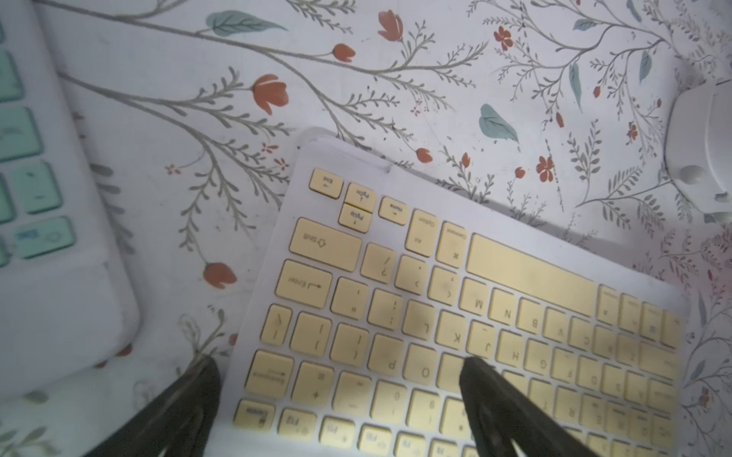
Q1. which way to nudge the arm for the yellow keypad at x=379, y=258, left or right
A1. right

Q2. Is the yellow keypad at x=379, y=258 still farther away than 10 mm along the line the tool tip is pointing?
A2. yes

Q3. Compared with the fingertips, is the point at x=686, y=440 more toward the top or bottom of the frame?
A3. bottom

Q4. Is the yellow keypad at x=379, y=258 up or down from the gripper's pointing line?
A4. up

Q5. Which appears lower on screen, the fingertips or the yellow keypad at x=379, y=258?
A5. the fingertips

